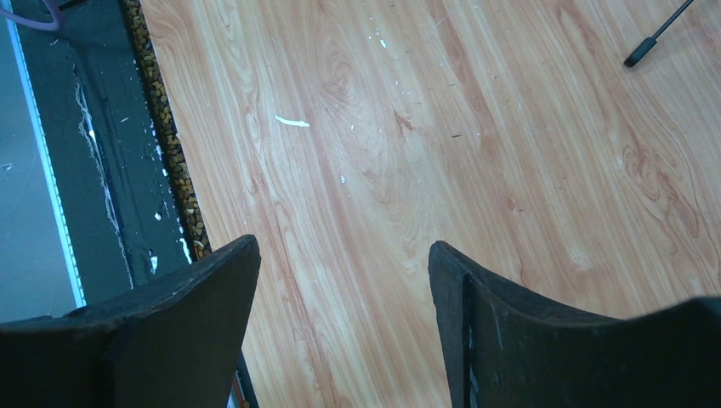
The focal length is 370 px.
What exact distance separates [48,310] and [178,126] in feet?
0.739

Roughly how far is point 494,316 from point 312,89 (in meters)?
0.291

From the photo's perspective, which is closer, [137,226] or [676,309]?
[676,309]

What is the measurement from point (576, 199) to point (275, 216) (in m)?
0.252

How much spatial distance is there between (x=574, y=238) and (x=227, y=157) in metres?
0.305

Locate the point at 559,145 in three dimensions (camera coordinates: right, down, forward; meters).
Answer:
(0.163, -0.045, 0.292)

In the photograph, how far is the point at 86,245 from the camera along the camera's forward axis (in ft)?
1.164

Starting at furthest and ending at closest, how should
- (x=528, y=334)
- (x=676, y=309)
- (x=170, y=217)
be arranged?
(x=170, y=217) → (x=528, y=334) → (x=676, y=309)

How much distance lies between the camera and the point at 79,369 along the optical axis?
0.179ft

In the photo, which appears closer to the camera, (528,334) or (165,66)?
(528,334)

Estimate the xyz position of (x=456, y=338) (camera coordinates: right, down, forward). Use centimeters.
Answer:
(2.9, 4.0, 10.7)

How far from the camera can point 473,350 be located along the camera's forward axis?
9.1 cm

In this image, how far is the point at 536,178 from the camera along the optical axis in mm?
293

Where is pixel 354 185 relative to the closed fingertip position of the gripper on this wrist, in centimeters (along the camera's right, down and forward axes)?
(0.4, -3.2, 16.8)

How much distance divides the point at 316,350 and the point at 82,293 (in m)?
0.242

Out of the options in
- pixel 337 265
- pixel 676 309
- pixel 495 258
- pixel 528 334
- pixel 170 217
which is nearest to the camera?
pixel 676 309

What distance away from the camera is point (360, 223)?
31.4 centimetres

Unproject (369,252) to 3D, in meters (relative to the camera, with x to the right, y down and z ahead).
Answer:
(0.011, 0.043, 0.311)

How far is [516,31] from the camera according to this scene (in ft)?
0.996

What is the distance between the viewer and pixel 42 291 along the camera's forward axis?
36.0 cm

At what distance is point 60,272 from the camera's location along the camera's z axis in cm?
35.9

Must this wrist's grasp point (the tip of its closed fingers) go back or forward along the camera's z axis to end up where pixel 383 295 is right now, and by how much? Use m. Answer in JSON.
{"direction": "forward", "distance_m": 0.158}

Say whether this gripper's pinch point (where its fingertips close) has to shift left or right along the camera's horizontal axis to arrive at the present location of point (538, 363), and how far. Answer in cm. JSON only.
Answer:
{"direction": "right", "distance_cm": 3.6}

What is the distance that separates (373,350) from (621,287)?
0.656ft

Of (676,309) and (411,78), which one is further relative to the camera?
(411,78)

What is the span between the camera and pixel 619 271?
27.8 centimetres

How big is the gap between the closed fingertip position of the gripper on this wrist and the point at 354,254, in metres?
0.166
